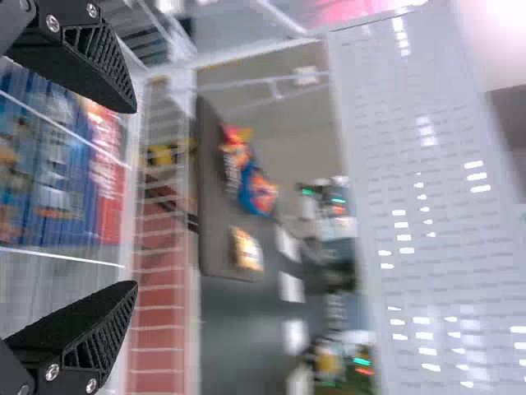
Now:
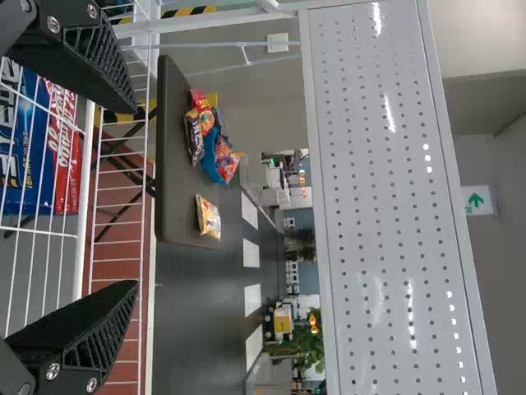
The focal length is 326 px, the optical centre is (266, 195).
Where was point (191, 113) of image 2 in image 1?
[224, 147]
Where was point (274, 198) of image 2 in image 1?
[312, 229]
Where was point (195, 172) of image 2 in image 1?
[233, 205]
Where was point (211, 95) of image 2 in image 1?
[245, 130]
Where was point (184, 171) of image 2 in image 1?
[221, 204]
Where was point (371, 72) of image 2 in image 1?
[408, 91]
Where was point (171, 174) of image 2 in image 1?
[209, 208]
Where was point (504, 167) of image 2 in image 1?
out of view
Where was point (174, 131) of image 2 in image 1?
[211, 167]
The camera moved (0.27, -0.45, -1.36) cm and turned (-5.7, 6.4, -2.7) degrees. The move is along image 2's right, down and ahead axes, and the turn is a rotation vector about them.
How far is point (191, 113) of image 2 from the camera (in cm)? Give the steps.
Same point in image 1: (224, 147)
Lens distortion: small
Corrected for the turn = (224, 147) rotated by (5.7, -6.4, 2.7) degrees = (188, 109)
Shift in y = 109 - 113 = -4 px, too small to triangulate
Estimated depth ≈ 143.2 cm
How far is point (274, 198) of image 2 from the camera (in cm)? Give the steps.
Same point in image 1: (312, 229)
Lens distortion: small
Corrected for the turn = (312, 229) rotated by (5.7, -6.4, 2.7) degrees = (274, 198)
Shift in x = 274 - 274 = 0 px, too small to triangulate
Estimated depth ≈ 758.0 cm
